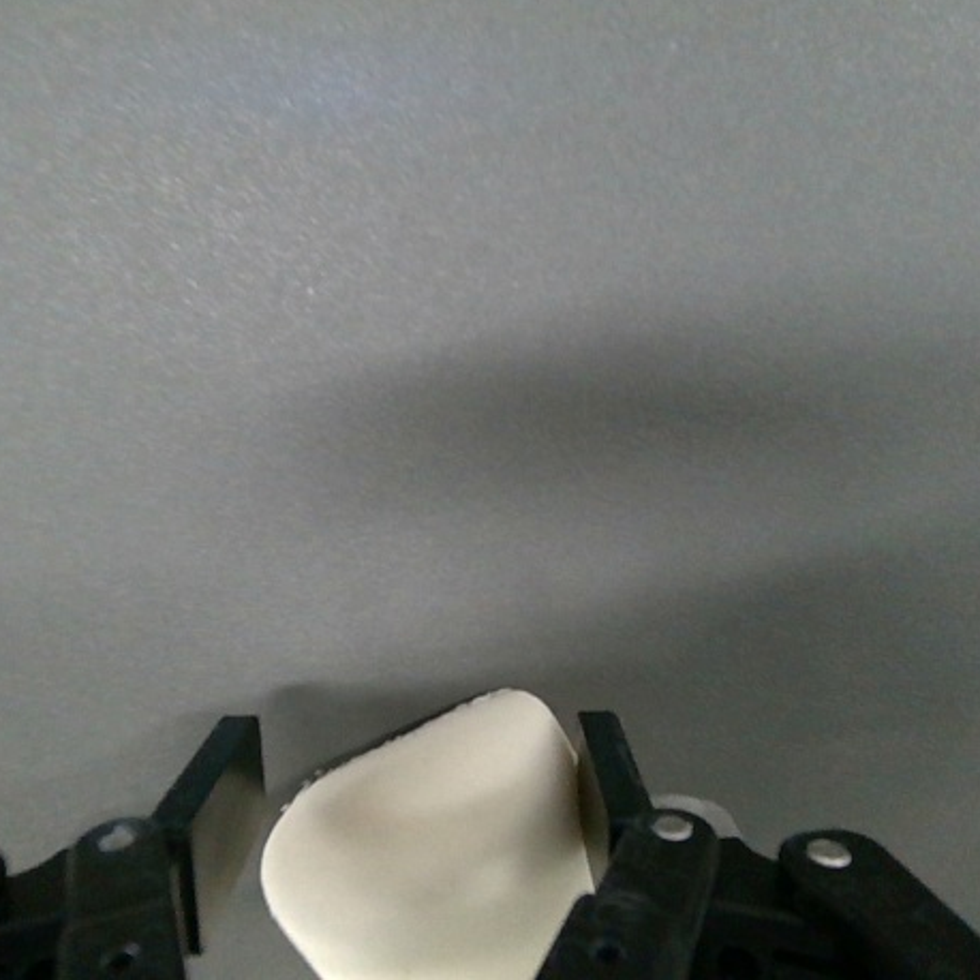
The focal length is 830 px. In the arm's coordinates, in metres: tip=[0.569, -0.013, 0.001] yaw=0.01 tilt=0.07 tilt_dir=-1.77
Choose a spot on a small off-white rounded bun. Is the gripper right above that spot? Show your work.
Small off-white rounded bun: pixel (431, 861)
Going straight down, the gripper lands at: (421, 789)
Offset right in the image ≈ 0.004 m
Offset up in the image ≈ 0.003 m
Image right, in the arm's axes = (cos(yaw), sin(yaw)) = (cos(0.01), sin(0.01)) = (1.000, 0.010)
Image up, in the arm's axes = (-sin(yaw), cos(yaw)) = (-0.010, 1.000)
Move = offset right · image right + offset up · image up = 0.004 · (1.000, 0.010) + 0.003 · (-0.010, 1.000) = (0.004, 0.003) m
Goal = tip + move = (0.569, -0.013) + (0.004, 0.003) = (0.573, -0.010) m
Distance to move = √(0.004² + 0.003²) = 0.005 m
Lined up (within 0.02 m)? 0.005 < 0.02, so yes
